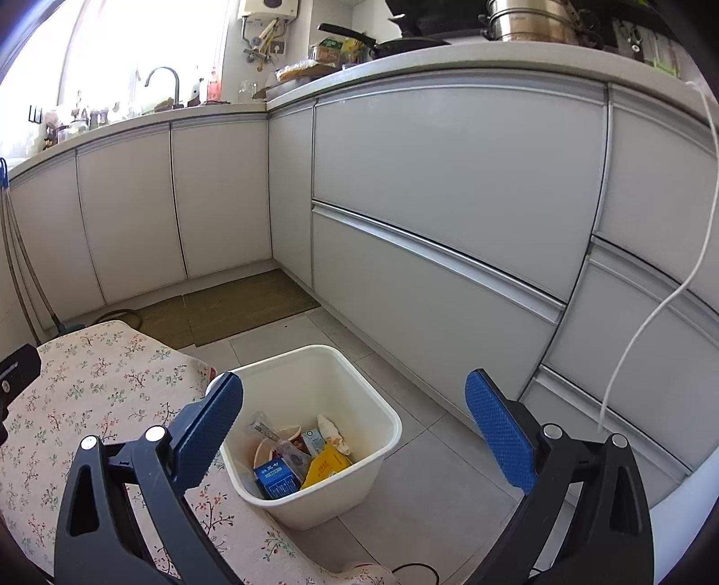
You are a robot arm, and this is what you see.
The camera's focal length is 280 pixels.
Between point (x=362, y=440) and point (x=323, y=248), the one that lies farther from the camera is point (x=323, y=248).
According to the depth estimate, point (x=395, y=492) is 18.0 inches from the camera.
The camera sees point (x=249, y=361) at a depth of 30.4 inches.
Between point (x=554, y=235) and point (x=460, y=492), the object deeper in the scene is point (x=460, y=492).
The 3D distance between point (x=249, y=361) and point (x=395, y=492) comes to 21.5 inches.
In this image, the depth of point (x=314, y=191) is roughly 30.8 inches.
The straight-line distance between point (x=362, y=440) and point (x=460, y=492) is 10.5 inches.
